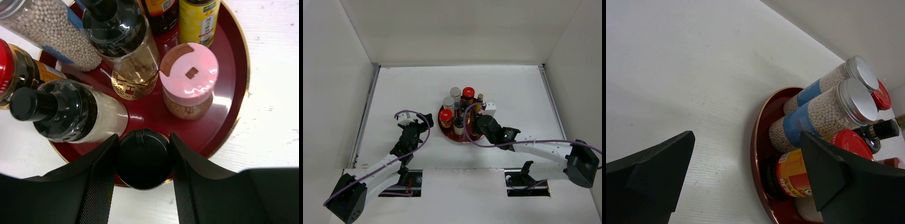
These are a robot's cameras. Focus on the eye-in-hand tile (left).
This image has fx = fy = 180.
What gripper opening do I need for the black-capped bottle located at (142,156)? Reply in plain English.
Side to side, the width of the black-capped bottle located at (142,156) is about 1.4 in.
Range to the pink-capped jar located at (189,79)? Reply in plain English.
The range from the camera to the pink-capped jar located at (189,79) is 5.7 in.
